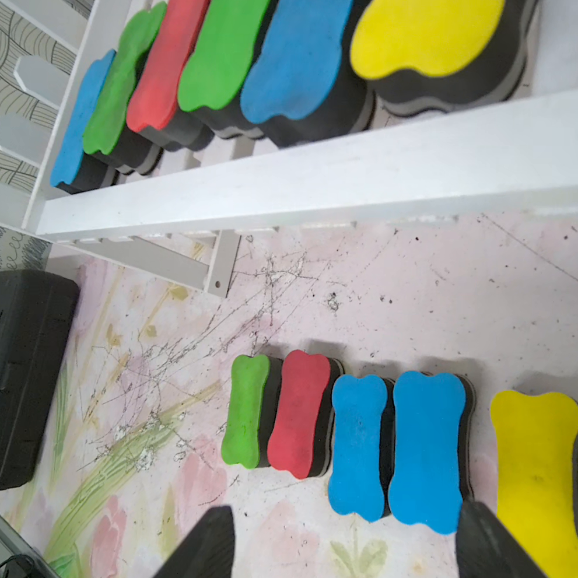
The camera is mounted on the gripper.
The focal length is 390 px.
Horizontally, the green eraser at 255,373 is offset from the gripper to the left.
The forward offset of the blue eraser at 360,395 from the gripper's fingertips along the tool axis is 11.9 cm.
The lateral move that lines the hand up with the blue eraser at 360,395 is 1.0 cm right.
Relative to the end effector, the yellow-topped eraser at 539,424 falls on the right.
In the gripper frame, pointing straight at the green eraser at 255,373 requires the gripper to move down.
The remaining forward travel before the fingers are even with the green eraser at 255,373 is 16.2 cm.
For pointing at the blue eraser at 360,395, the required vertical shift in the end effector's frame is down.
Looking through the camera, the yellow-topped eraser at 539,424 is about 17.3 cm away.
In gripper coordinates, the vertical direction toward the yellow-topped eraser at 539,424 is down.
